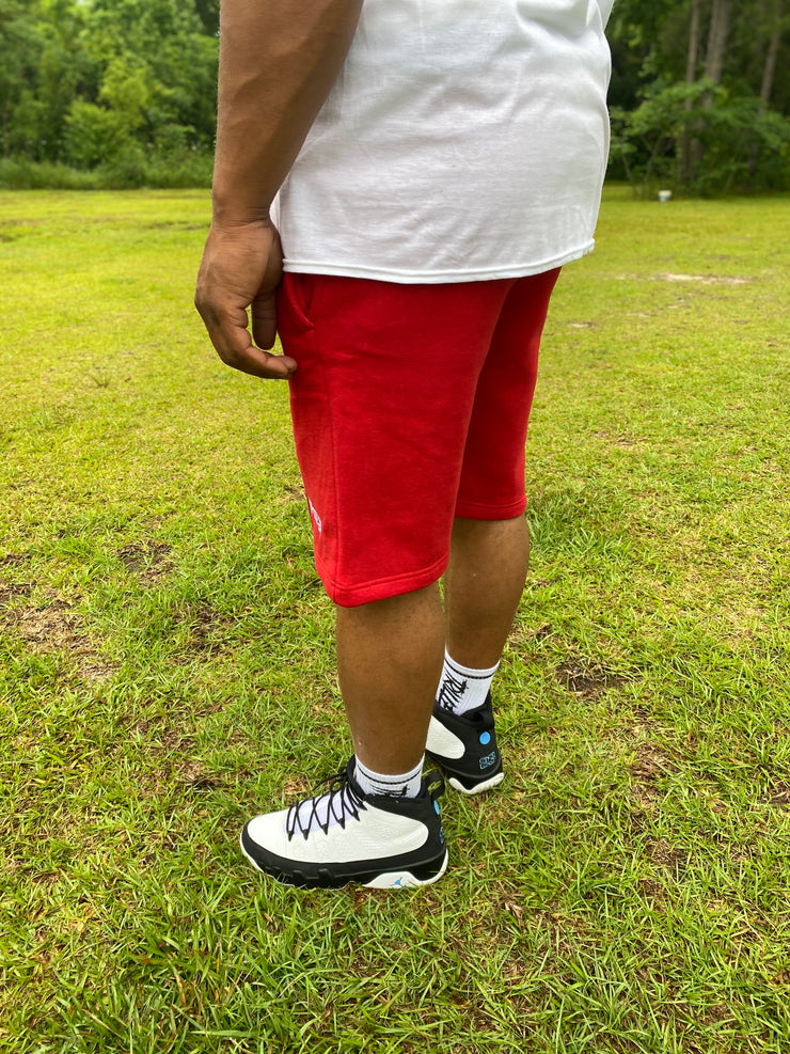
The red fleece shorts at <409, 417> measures 1.3 feet across.
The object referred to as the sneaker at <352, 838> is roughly 1.0 feet long.
